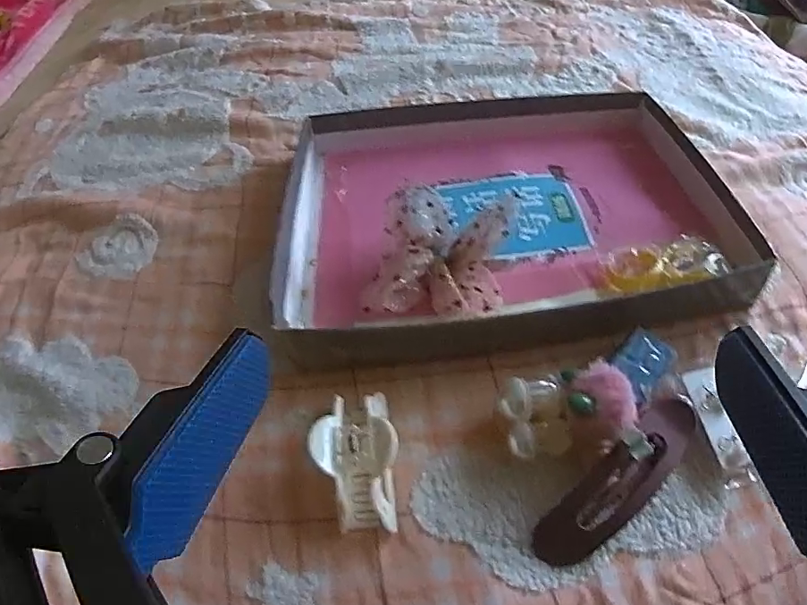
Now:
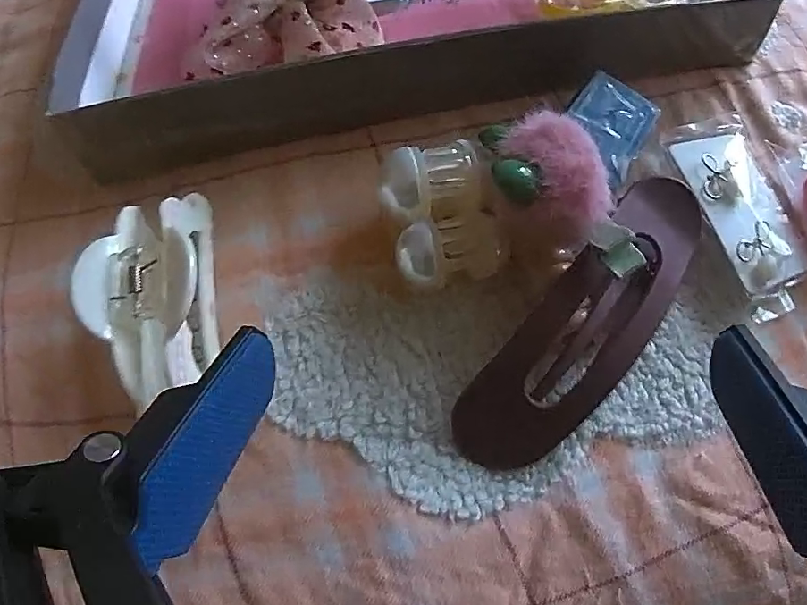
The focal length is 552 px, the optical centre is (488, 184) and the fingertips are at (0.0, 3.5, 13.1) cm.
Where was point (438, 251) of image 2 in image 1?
[533, 440]
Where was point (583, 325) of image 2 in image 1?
[614, 485]
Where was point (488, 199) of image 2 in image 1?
[564, 412]
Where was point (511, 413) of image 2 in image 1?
[567, 532]
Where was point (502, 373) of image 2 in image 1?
[563, 510]
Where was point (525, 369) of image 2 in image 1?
[577, 509]
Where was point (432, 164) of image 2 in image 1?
[532, 390]
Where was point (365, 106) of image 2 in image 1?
[486, 344]
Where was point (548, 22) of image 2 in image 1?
[609, 300]
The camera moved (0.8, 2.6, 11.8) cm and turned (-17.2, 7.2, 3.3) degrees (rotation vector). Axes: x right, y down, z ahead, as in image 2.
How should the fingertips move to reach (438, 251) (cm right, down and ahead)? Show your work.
In image 1: (533, 440)
Lens distortion: too large to triangulate
Depth ~ 15.2 cm
Right of the camera = (x - centre x) * depth / focal length = (438 - 488) * 15.2 / 552 = -1.4 cm
Down from the camera = (y - centre y) * depth / focal length = (251 - 184) * 15.2 / 552 = 1.8 cm
Offset = (right, down, depth) - fingertips = (-1.4, 1.8, 15.2) - (0.0, 3.5, 13.1) = (-1.4, -1.7, 2.1) cm
Is that point where the fingertips would close? no
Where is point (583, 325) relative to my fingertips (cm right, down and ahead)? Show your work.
In image 1: (614, 485)
Lens distortion: too large to triangulate
Depth ~ 15.1 cm
Right of the camera ~ 2.7 cm
Down from the camera ~ 4.0 cm
Offset = (right, down, depth) - fingertips = (2.7, 4.0, 15.1) - (0.0, 3.5, 13.1) = (2.7, 0.5, 2.0) cm
Is that point where the fingertips would close? no
